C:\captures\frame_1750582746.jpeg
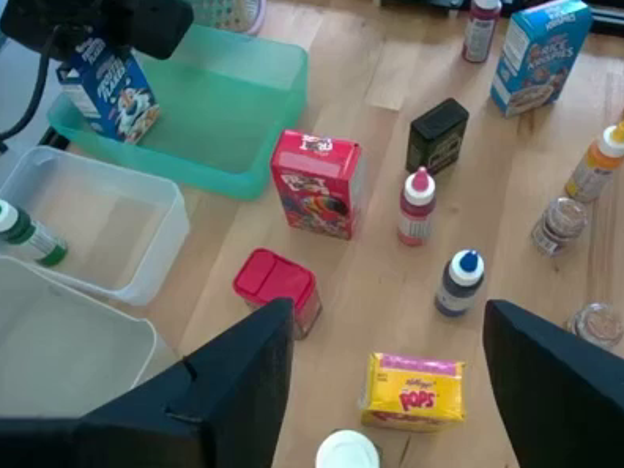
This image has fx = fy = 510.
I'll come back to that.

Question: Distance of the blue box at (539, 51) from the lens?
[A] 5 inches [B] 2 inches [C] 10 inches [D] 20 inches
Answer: D

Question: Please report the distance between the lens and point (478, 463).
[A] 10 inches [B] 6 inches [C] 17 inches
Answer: C

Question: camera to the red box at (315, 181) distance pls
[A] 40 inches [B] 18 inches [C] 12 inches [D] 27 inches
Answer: B

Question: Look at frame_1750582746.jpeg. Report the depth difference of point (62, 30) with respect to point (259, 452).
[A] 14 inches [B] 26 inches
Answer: A

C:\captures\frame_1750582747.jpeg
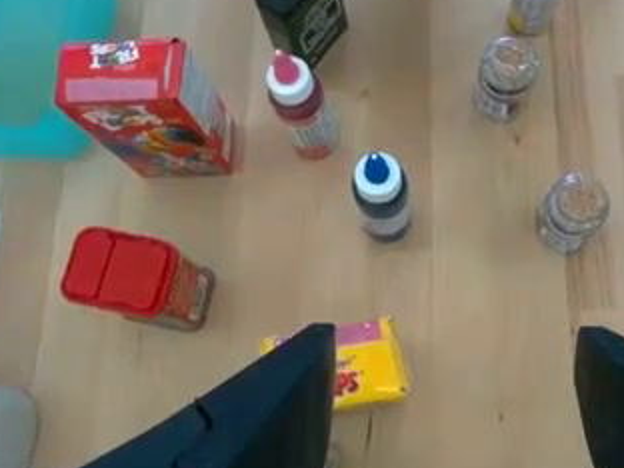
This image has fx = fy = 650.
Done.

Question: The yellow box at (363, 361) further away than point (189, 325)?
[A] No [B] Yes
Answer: A

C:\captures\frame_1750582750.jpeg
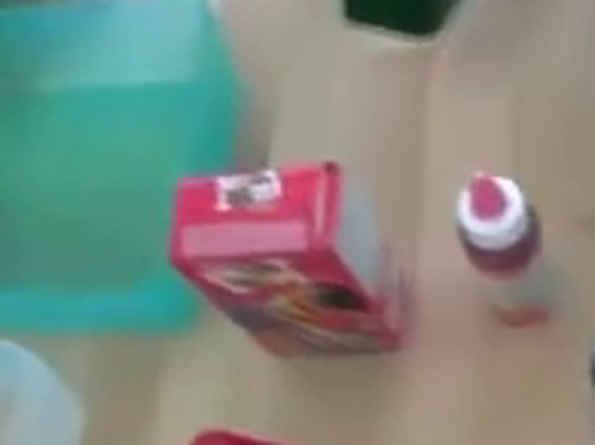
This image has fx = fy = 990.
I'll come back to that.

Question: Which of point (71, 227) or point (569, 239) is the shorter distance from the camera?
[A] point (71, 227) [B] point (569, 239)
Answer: B

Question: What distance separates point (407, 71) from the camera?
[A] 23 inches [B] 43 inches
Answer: A

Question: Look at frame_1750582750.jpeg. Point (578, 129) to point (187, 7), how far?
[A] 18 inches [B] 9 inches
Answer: B

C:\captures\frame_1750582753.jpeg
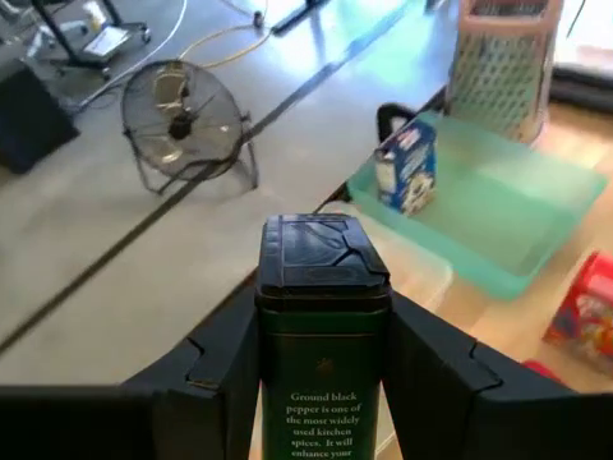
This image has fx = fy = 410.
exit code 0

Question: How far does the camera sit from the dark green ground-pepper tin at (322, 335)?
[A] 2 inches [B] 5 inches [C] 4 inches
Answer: C

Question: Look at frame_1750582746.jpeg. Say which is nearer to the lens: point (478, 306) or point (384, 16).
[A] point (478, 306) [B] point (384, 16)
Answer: A

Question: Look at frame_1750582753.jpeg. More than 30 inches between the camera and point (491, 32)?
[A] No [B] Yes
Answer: A

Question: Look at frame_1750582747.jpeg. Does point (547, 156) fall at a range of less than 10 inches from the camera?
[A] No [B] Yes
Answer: A

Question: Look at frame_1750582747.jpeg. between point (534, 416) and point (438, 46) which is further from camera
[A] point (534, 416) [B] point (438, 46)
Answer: B

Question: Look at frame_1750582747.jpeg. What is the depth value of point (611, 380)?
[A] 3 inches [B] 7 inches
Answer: A

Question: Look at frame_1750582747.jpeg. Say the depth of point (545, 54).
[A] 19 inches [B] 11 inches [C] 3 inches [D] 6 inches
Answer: A

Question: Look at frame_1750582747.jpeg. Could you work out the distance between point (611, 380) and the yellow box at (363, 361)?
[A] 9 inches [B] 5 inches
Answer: A

